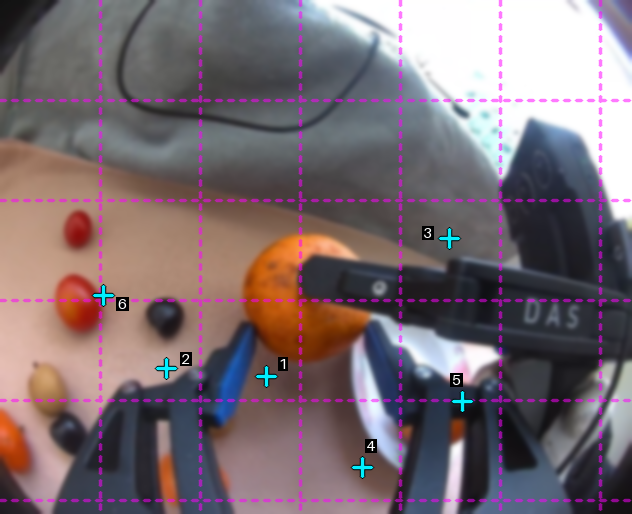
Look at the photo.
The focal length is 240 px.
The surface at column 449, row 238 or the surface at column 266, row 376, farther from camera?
The surface at column 449, row 238.
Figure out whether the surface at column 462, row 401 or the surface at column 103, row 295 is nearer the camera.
The surface at column 462, row 401.
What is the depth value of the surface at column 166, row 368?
0.116 m.
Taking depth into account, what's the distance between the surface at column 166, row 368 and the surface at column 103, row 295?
0.064 m.
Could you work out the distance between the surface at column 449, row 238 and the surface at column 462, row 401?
0.320 m.
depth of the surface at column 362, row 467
0.130 m.
